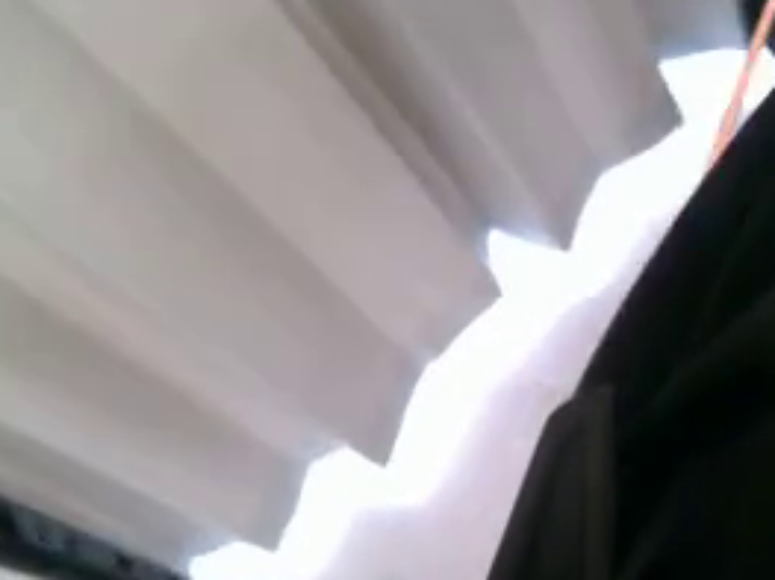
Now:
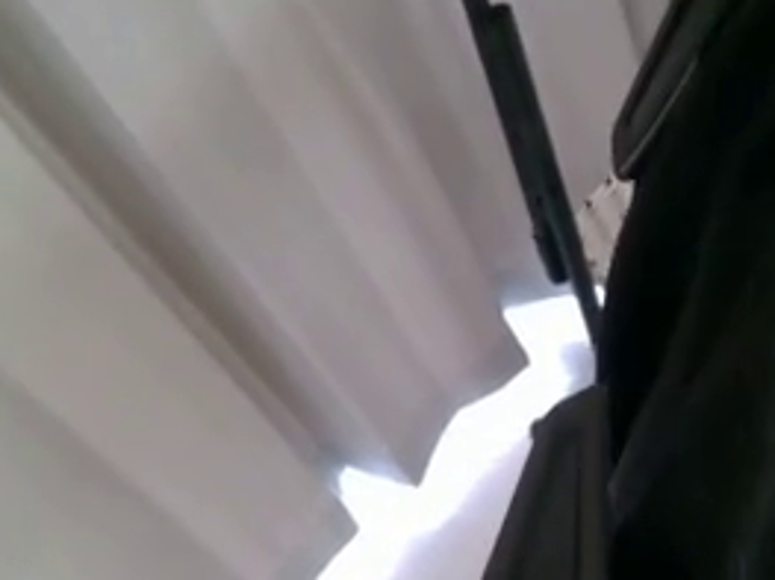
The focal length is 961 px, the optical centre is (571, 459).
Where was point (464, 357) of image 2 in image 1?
[617, 122]
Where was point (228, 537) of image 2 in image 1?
[382, 297]
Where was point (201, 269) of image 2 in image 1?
[360, 9]
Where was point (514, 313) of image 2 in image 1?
[669, 66]
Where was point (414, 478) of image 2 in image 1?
[563, 242]
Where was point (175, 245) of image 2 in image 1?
out of view
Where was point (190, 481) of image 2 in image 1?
[347, 239]
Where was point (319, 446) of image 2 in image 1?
[473, 206]
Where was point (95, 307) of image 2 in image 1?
[254, 51]
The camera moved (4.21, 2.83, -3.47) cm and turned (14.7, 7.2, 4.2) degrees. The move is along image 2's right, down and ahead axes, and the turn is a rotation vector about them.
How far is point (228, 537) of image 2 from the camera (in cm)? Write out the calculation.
Same point in image 1: (382, 297)
Lens distortion: small
Corrected for the turn = (382, 297) rotated by (-14.7, -7.2, -4.2) degrees = (252, 563)
Shift in y = 563 - 537 = 26 px
Pixels from centre = 563 - 459 = 104 px
Depth = (focal length × move down - pixels from centre × move ahead) / shift = (961 × 2.83 - 104 × (-3.47)) / 26 = (2719.63 - (-360.88)) / 26 = 3080.51 / 26 = 118.5 cm
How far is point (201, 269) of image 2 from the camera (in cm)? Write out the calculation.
Same point in image 1: (360, 9)
Lens distortion: small
Corrected for the turn = (360, 9) rotated by (-14.7, -7.2, -4.2) degrees = (228, 292)
Shift in x = 228 - 201 = 27 px
Pixels from centre = 228 - 571 = -343 px
Depth = (focal length × move right - pixels from centre × move ahead) / shift = (961 × 4.21 - (-343) × (-3.47)) / 27 = (4045.81 - 1190.21) / 27 = 2855.6 / 27 = 105.8 cm
